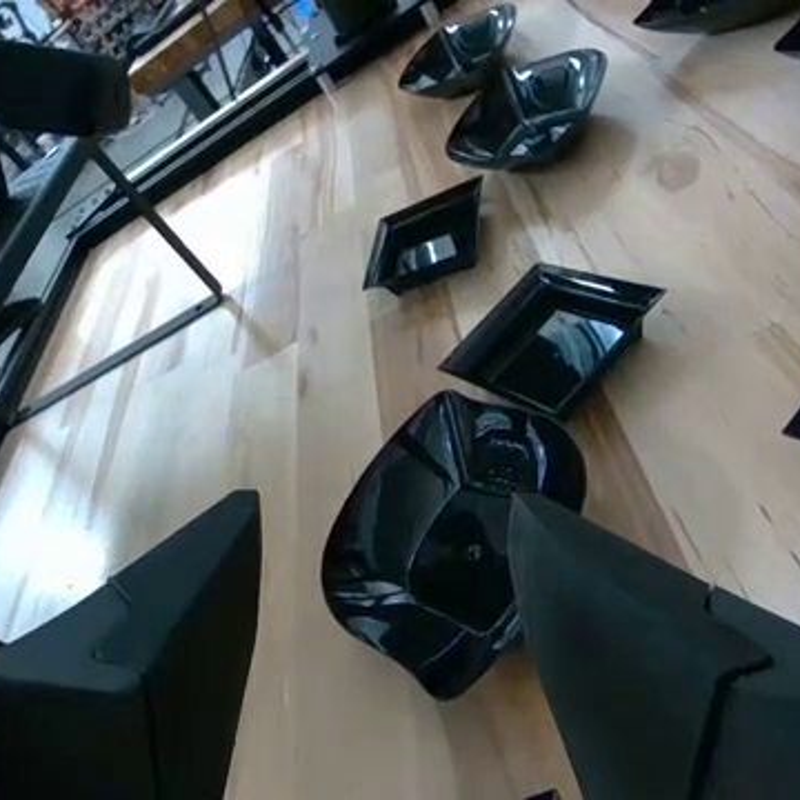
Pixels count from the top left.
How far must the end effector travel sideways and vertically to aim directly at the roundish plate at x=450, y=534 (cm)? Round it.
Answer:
Slide 3 centimetres to the right and 7 centimetres down.
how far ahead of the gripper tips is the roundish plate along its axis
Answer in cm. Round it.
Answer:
The roundish plate: 11 centimetres.
